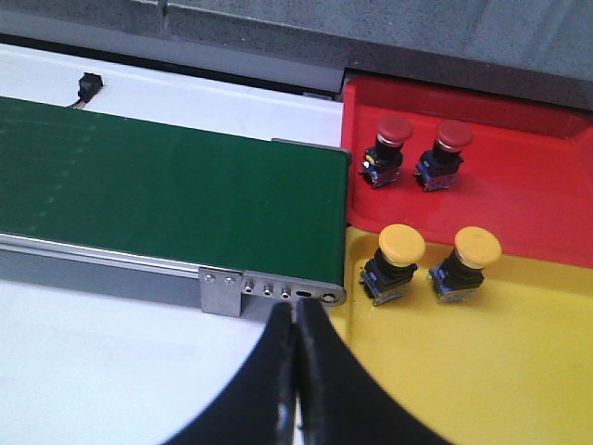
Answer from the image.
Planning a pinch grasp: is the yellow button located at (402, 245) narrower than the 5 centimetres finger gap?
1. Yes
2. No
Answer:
1
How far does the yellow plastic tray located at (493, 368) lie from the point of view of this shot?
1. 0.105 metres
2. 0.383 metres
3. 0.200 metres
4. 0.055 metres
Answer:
2
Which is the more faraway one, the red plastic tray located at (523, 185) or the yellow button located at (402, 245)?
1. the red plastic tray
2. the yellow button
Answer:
1
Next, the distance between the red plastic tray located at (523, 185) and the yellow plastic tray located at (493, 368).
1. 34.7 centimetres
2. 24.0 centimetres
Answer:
2
